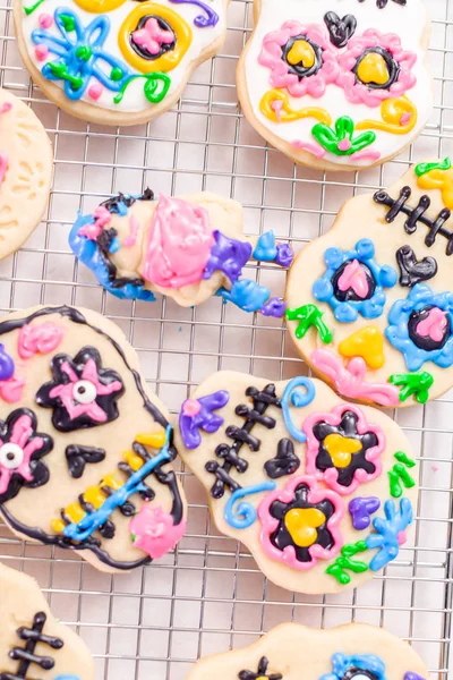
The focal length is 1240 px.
(1) Estimate the true distance between the icing eye decoration seen at [301, 524] and the pink icing swirl seen at [177, 244]. Report lengths in centimeters. Just the number.
Solution: 10.3
(2) How far does the camera sit from point [278, 135], in centimeters? Just the number.
Solution: 43.2
(3) camera to the yellow icing seen at [289, 110] distance pls
Report lengths in centimeters. Just the number.
Solution: 43.2
(4) I'd like the distance from the camera to the blue icing seen at [100, 265]. Report lengths in centimeters. Just the number.
Solution: 41.5
(5) Please report the distance between the lens and the pink icing swirl seen at [177, 244]. Report lengths in centimeters. Just the number.
Solution: 41.3
(6) What's the z-distance of point [203, 350] from the camera, in centimeters? Just the number.
Solution: 44.7
(7) Is the gap between the camera and the icing eye decoration seen at [301, 524] smaller than 31 cm?
Solution: no
(8) Please tell me the depth of the decorated sugar cookie seen at [301, 478] as seen from the camera. Report lengths in centimeters. Just the number.
Solution: 42.2
